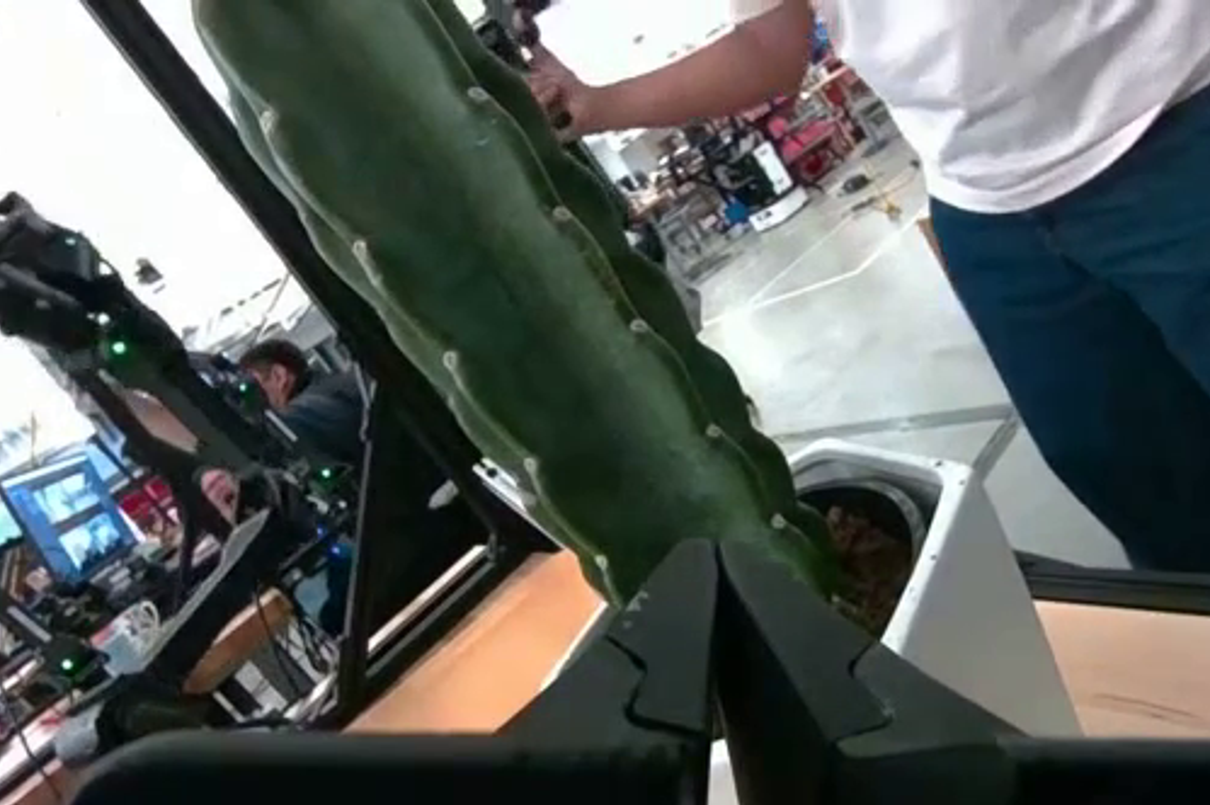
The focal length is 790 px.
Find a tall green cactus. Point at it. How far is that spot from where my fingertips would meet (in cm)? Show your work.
Where the fingertips would meet: pixel (726, 580), depth ≈ 11.0 cm
Tall green cactus: pixel (461, 219), depth ≈ 16.9 cm
Ahead = object depth − fingertip depth = 16.9 − 11.0 = 5.9 cm
Right of the fingertips ≈ -5.1 cm
Down from the fingertips ≈ -6.7 cm
Straight-line distance = √(ahead² + right² + down²) = √(5.9² + (-5.1)² + (-6.7)²) = 10.3 cm
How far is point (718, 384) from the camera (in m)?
0.198
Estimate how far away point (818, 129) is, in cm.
604.8
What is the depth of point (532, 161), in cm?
17.3
